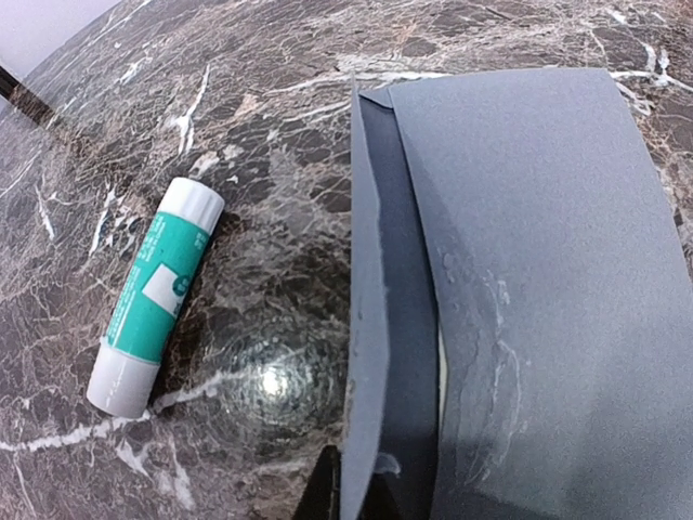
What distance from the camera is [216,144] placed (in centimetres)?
16.1

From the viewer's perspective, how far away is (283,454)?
10.3 cm

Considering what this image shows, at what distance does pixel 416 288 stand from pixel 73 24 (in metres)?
0.62

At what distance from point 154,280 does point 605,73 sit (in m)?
0.20

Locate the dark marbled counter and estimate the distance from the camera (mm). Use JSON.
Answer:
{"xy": [271, 130], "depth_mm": 153}

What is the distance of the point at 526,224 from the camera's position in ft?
0.33

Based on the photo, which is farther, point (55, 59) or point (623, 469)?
point (55, 59)

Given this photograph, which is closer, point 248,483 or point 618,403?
point 618,403

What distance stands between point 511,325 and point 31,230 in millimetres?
288

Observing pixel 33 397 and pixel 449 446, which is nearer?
pixel 449 446

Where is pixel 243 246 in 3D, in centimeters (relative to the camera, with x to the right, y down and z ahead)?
(-3.5, -0.6, 13.5)

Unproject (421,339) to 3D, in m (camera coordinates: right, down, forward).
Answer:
(0.023, 0.021, 0.099)

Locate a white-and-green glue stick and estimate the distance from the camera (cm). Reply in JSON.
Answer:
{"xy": [152, 298], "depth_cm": 11.5}

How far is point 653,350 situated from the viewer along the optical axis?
7.8cm

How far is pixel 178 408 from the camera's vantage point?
119mm

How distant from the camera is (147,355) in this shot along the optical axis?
0.371 ft

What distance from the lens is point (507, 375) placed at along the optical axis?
0.291 feet

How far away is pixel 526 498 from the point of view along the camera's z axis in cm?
7.5

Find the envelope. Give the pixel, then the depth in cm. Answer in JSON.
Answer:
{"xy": [541, 249], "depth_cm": 9.8}

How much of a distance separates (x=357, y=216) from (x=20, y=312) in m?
0.22
